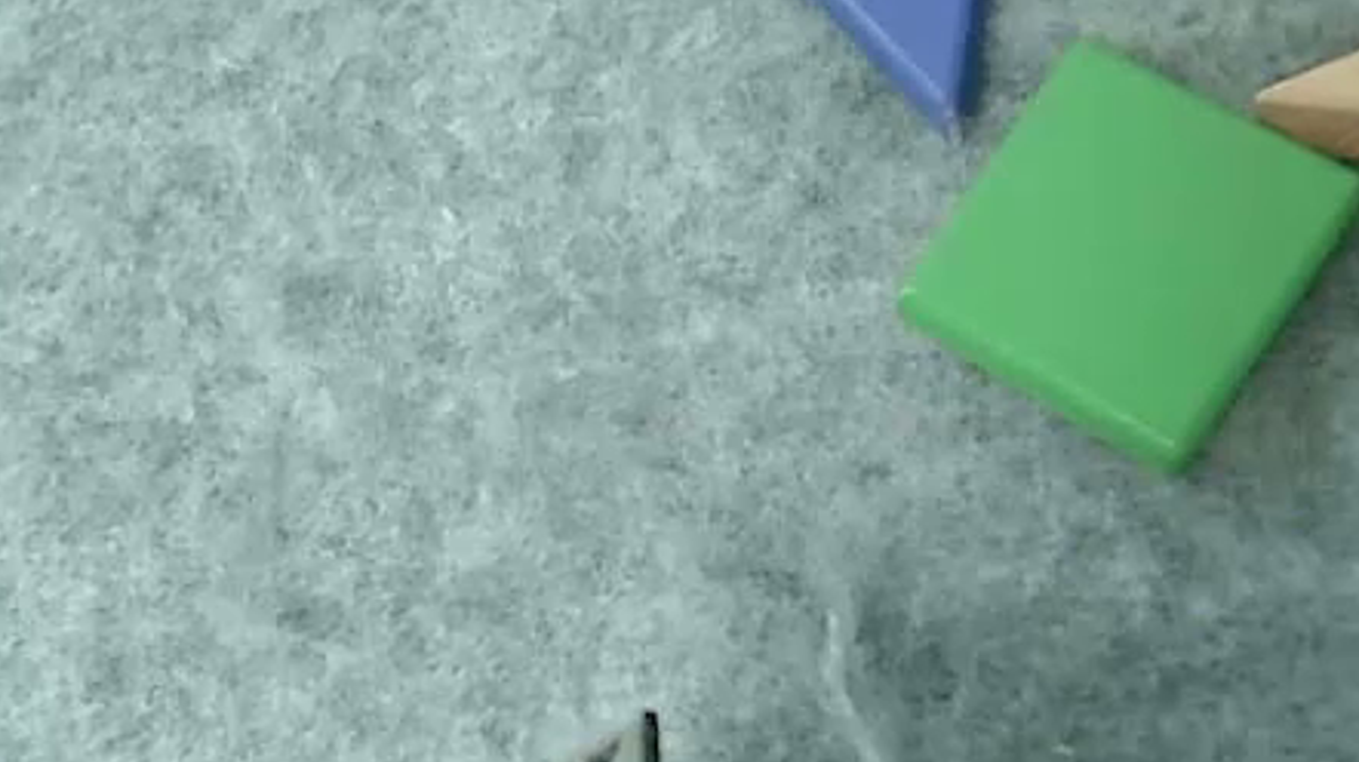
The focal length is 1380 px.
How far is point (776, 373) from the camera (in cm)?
16.1
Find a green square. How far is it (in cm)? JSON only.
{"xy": [1139, 238], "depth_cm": 14.3}
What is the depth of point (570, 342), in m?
0.168
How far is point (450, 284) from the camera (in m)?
0.174
